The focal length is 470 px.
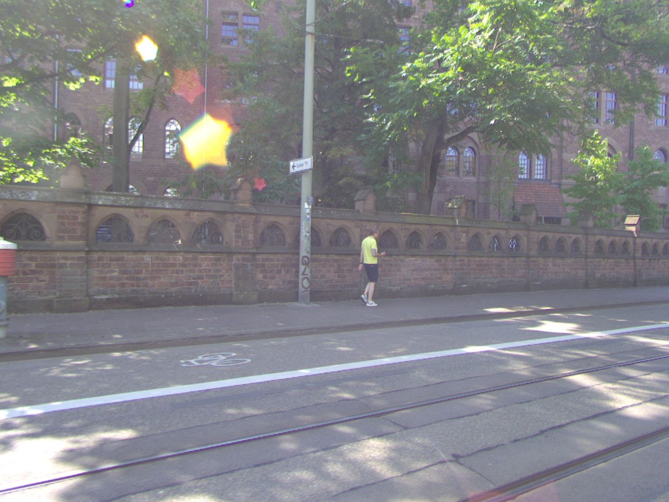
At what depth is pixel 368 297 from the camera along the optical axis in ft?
37.2

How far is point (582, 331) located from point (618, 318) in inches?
96.1

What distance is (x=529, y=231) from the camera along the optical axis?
16249mm

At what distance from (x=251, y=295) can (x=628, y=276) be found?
17.0m

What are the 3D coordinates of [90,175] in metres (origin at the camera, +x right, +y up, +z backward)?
(-14.27, 4.23, -26.38)

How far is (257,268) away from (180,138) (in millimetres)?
19295

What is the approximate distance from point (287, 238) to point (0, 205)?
5.81 metres

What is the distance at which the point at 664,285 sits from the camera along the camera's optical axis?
19.0 m

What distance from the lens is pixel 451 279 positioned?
14.2m

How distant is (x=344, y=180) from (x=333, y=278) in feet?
30.1

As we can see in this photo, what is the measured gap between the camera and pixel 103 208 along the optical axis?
8.81 meters

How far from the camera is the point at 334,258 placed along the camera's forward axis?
11.9 m

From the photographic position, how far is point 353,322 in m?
9.04

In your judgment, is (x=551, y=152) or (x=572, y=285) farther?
(x=551, y=152)

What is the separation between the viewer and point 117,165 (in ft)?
51.2

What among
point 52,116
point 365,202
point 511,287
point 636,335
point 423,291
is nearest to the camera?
point 636,335

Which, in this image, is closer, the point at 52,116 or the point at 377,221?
the point at 52,116

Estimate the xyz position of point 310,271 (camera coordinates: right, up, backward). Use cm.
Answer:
(-61, -48, -1152)

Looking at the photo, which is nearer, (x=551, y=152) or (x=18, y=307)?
(x=18, y=307)

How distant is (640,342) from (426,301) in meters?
4.80

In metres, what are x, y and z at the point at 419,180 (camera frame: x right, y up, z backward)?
(2.87, 2.30, -16.05)

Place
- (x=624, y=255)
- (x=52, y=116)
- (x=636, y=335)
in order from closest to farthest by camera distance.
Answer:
(x=636, y=335), (x=52, y=116), (x=624, y=255)

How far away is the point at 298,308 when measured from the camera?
9939 millimetres
